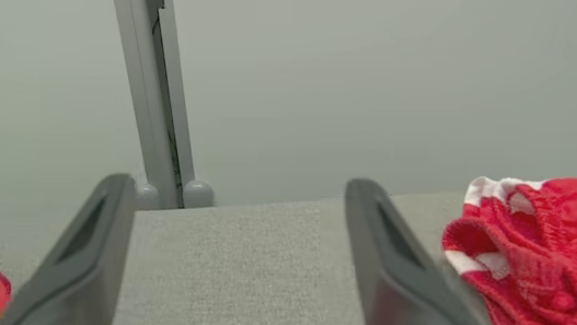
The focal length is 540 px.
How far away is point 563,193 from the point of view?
12.18 inches

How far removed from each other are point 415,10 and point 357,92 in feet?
0.37

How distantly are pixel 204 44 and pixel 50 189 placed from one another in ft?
0.96

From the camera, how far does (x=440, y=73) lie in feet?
2.16

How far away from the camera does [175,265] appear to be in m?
0.33

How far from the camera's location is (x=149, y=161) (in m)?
0.69

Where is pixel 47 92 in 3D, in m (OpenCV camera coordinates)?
(-0.299, -0.088, 0.643)

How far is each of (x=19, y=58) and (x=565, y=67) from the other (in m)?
0.66

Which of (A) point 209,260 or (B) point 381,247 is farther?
(A) point 209,260

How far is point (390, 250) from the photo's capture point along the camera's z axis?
8.9cm

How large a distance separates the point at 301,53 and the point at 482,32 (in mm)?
210

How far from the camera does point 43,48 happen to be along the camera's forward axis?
2.037ft

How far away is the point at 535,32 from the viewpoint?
641 mm

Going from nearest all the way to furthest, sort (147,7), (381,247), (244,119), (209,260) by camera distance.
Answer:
(381,247) → (209,260) → (147,7) → (244,119)

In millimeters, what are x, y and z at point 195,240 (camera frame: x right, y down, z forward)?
(-64, 53, 365)

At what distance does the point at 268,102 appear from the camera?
0.66m

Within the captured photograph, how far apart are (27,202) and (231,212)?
0.43 metres

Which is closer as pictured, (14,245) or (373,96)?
(14,245)

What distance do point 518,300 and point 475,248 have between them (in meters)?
0.05

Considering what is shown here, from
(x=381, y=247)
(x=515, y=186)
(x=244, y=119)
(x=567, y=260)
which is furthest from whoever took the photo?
(x=244, y=119)

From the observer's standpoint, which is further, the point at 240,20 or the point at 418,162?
the point at 418,162

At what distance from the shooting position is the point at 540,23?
63.8cm

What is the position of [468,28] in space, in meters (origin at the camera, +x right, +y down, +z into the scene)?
(0.206, -0.155, 0.636)
